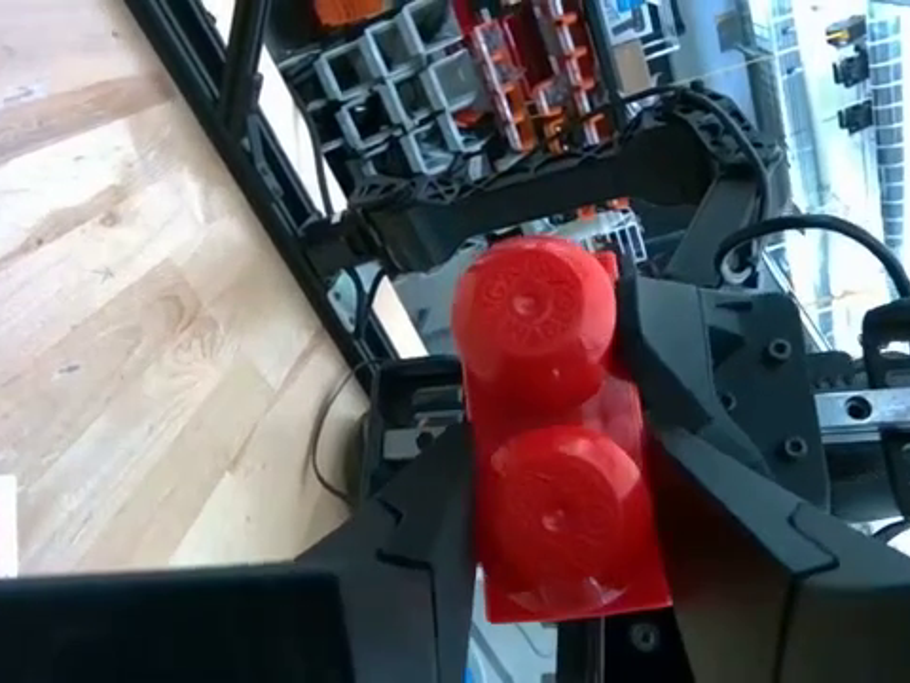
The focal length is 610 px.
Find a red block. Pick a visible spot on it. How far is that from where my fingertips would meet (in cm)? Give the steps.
Where the fingertips would meet: pixel (568, 450), depth ≈ 10.9 cm
Red block: pixel (567, 541), depth ≈ 8.4 cm
Ahead = object depth - fingertip depth = 8.4 - 10.9 = -2.5 cm
Right of the fingertips ≈ -0.2 cm
Down from the fingertips ≈ 0.9 cm
Straight-line distance = sqrt(ahead^2 + right^2 + down^2) = sqrt((-2.5)^2 + (-0.2)^2 + 0.9^2) = 2.7 cm
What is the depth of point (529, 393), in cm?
9.3
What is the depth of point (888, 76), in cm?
374.7
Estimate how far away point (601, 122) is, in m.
2.083
